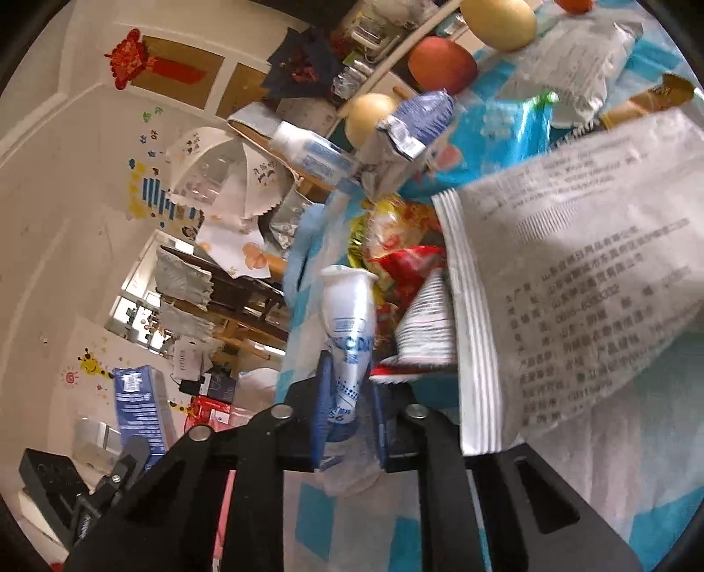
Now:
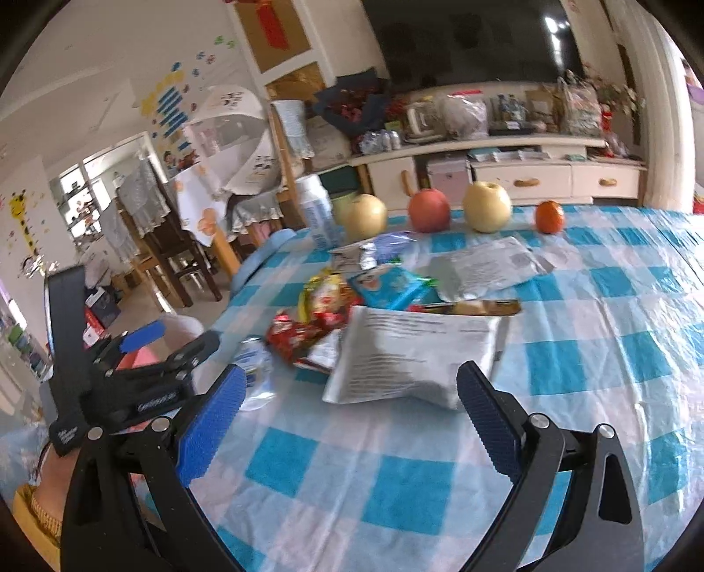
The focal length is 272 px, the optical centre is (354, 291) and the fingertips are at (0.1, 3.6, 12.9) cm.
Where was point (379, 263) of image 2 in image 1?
[428, 141]
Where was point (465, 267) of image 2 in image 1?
[551, 72]
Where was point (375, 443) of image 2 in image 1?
[619, 499]
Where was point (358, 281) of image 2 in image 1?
[421, 173]
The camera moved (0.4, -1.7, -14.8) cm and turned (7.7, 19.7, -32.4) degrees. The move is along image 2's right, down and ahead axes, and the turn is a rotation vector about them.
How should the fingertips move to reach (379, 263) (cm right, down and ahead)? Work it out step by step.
In image 1: (428, 141)
Lens distortion: too large to triangulate
Depth: about 32.6 cm
Right of the camera = (x - centre x) * depth / focal length = (379 - 354) * 32.6 / 272 = 3.0 cm
Down from the camera = (y - centre y) * depth / focal length = (263 - 291) * 32.6 / 272 = -3.4 cm
From the fingertips = (right, down, depth) - fingertips = (3.0, -3.4, 32.6) - (0.1, 3.6, 12.9) = (2.9, -7.0, 19.7) cm
Would the fingertips close on that exact spot? no
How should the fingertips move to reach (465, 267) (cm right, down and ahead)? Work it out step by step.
In image 1: (551, 72)
Lens distortion: too large to triangulate
Depth: about 29.6 cm
Right of the camera: about 12.9 cm
Down from the camera: about -2.7 cm
From the fingertips = (right, down, depth) - fingertips = (12.9, -2.7, 29.6) - (0.1, 3.6, 12.9) = (12.8, -6.3, 16.7) cm
Would the fingertips close on that exact spot? no
